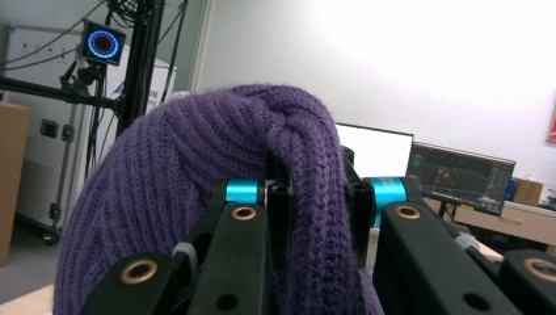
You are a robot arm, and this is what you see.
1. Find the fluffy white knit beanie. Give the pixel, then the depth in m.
I don't see the fluffy white knit beanie anywhere in the frame.
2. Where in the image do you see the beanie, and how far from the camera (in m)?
<314, 197>, 0.08 m
